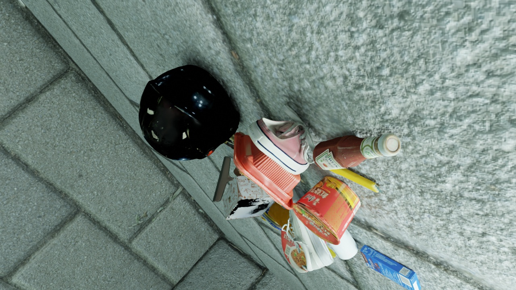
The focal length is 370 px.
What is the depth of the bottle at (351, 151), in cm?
64.4
